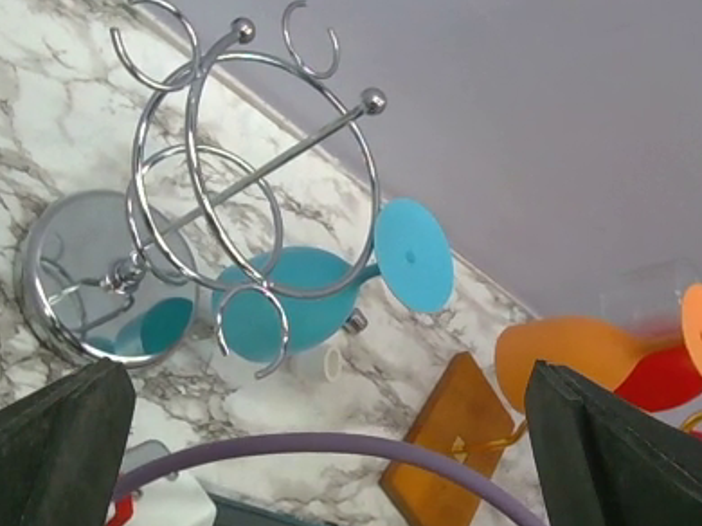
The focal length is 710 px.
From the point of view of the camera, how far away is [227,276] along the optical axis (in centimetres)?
53.1

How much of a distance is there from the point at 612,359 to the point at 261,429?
11.95 inches

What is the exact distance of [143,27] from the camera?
65.9 centimetres

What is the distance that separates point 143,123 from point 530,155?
0.49 meters

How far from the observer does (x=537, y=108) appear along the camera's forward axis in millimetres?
701

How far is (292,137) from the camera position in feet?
2.49

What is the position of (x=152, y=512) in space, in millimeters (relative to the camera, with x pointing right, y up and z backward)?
(-78, -98, -274)

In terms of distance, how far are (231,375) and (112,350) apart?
12.1 cm

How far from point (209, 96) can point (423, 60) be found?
0.684 feet

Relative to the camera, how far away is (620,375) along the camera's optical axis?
0.55m

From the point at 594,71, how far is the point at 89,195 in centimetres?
45.6

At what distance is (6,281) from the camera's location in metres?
0.51

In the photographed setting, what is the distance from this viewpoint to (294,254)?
504mm

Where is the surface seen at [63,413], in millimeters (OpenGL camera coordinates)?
(-49, -26, -119)

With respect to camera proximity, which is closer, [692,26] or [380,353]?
[692,26]

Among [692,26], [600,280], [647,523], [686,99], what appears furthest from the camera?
[600,280]

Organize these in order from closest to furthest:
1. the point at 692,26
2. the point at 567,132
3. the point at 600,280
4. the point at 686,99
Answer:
the point at 692,26 → the point at 686,99 → the point at 567,132 → the point at 600,280

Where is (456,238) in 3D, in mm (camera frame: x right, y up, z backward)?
(134, 30, -901)

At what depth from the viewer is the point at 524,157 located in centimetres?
76.1

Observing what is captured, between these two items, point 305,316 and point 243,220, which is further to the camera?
point 243,220

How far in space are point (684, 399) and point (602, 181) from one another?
9.70 inches

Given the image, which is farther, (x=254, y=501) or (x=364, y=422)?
(x=364, y=422)

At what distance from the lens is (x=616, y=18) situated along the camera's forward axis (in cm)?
60.2
